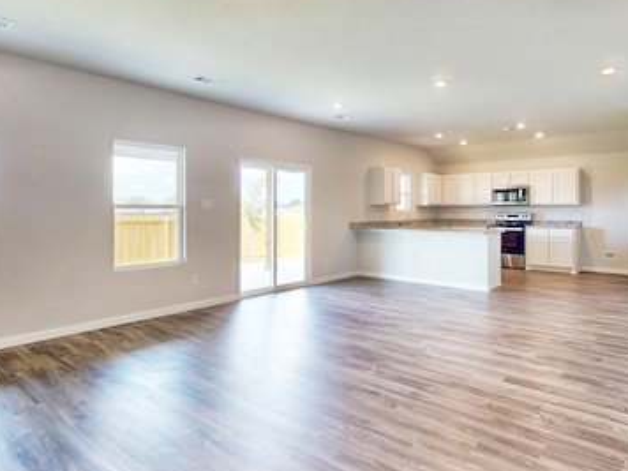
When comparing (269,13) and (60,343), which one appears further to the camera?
(60,343)

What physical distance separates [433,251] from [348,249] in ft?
5.17

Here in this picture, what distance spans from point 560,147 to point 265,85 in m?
6.51

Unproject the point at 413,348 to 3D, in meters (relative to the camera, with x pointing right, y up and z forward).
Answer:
(0.92, -1.02, 4.04)

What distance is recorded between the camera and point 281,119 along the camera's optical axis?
6678 mm

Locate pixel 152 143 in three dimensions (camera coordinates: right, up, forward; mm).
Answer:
(-1890, 1095, 5167)

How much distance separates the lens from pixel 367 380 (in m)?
3.32

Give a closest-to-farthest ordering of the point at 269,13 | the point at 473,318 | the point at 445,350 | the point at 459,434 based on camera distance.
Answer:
1. the point at 459,434
2. the point at 269,13
3. the point at 445,350
4. the point at 473,318

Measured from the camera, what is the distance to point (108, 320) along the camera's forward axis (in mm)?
4910

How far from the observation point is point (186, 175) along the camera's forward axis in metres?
5.52

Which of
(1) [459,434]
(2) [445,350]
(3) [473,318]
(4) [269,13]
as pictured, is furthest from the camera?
(3) [473,318]

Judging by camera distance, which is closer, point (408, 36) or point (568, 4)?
point (568, 4)

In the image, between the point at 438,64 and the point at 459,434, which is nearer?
the point at 459,434

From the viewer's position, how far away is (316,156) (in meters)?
7.33

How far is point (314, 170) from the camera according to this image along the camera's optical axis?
23.9 ft

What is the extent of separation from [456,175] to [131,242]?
24.7 ft

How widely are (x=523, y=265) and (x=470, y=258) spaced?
116 inches

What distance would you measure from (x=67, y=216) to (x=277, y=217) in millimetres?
2989

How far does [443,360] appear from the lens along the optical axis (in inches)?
146

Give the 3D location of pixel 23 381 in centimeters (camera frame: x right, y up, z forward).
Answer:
(-213, -107, 339)

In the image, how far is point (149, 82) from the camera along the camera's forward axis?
4877mm

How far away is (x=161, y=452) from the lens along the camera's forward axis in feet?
7.95

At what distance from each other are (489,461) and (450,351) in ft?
5.58
